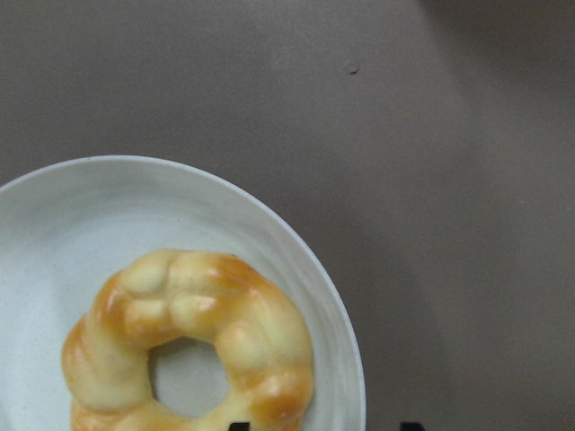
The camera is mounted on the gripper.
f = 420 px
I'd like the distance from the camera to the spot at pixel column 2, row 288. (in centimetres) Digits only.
20.1
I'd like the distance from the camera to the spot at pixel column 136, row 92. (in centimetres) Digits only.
21.6
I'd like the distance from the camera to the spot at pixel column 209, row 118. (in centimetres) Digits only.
21.3
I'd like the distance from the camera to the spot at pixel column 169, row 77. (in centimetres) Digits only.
21.5
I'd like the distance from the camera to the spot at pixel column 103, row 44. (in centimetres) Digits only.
21.6
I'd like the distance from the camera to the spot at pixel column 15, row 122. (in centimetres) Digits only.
21.3
